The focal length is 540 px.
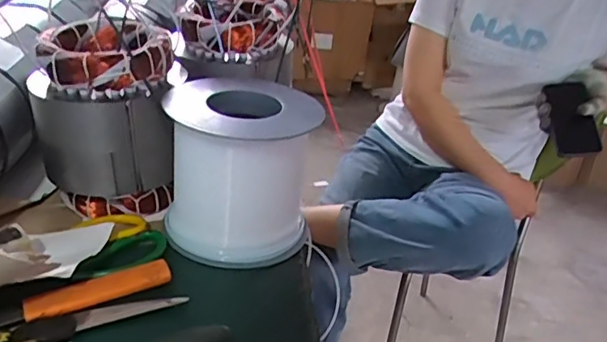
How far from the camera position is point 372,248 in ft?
2.856

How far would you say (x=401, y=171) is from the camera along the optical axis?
4.054 ft

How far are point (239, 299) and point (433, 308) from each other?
139.2cm

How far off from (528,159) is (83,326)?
931 mm

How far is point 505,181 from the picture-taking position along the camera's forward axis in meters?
1.210

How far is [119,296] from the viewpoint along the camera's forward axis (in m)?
0.465

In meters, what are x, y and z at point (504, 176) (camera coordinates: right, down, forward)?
(0.441, 0.012, 1.189)

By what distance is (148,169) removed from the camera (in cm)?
57.5

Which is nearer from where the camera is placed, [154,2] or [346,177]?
[154,2]

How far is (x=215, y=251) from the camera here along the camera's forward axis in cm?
53.7

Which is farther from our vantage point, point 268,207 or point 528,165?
point 528,165

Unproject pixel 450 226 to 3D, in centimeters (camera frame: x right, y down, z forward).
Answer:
(21.9, 8.3, 81.0)

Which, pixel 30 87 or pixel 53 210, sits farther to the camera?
pixel 53 210

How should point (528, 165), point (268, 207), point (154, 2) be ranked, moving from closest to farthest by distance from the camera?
point (268, 207) → point (154, 2) → point (528, 165)

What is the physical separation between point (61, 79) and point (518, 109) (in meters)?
0.845

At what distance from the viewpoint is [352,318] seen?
1536mm

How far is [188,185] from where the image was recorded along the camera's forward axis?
20.79 inches

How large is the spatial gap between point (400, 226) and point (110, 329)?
530 mm

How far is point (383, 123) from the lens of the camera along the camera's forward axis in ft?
4.499

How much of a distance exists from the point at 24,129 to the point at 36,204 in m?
0.085

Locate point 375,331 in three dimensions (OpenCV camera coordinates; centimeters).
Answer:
(20.7, 45.7, 155.2)

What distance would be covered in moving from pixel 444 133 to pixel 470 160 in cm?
8.6

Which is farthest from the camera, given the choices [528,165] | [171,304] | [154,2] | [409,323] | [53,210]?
[409,323]
